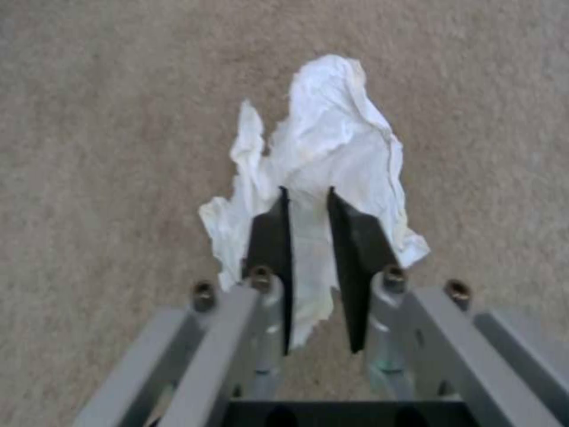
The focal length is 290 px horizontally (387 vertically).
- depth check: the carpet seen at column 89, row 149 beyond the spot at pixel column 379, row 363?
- Yes.
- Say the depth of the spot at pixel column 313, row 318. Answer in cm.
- Judging by eye, the spot at pixel column 313, row 318 is 13.0 cm from the camera.
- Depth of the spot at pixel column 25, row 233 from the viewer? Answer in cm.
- The spot at pixel column 25, row 233 sits 17.9 cm from the camera.
